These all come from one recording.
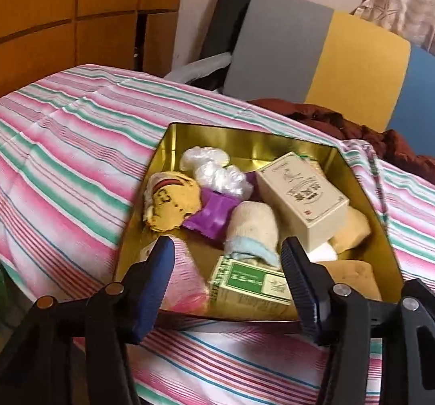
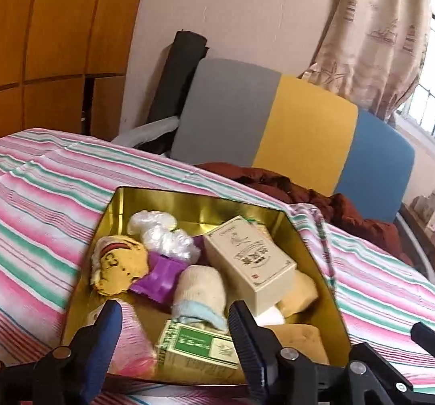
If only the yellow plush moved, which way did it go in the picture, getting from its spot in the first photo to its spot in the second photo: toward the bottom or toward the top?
Toward the bottom.

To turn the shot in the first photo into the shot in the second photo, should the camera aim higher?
Yes.

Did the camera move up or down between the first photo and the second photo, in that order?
Up.

